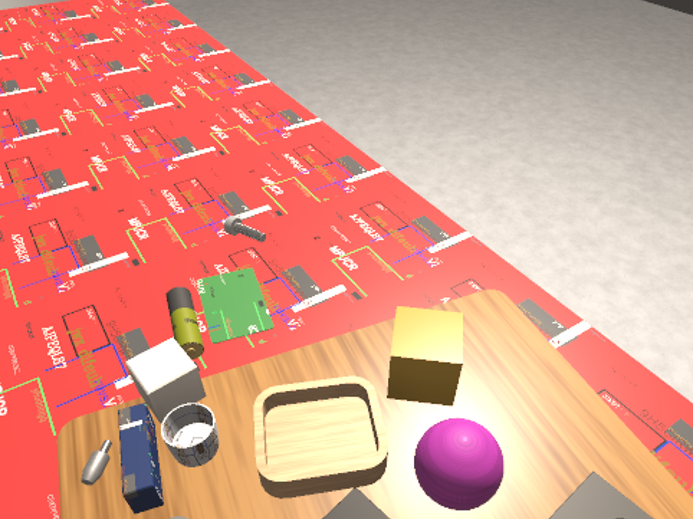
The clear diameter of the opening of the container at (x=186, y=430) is 1.3 inches.
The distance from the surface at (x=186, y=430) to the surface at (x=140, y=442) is 1.4 inches.
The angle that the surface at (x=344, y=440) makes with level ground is 0°.
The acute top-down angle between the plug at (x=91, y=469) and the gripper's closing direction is 84°.
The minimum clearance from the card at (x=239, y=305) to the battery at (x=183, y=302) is 0.4 inches.
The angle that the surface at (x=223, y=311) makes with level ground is 0°.
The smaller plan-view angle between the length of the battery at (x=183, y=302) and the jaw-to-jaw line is 68°.
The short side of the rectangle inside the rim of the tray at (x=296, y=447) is 2.5 inches.
